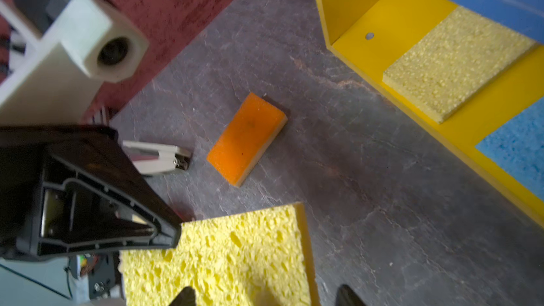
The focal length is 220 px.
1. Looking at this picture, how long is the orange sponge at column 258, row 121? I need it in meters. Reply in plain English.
Judging from the image, the orange sponge at column 258, row 121 is about 0.114 meters long.
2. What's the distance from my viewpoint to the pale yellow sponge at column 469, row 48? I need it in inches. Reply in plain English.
The z-distance from the camera to the pale yellow sponge at column 469, row 48 is 8.2 inches.
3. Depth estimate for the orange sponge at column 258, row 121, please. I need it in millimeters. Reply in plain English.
The orange sponge at column 258, row 121 lies at roughly 305 millimeters from the camera.
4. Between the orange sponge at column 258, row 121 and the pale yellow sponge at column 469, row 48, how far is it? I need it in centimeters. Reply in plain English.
The straight-line distance between the pale yellow sponge at column 469, row 48 and the orange sponge at column 258, row 121 is 22.9 centimeters.
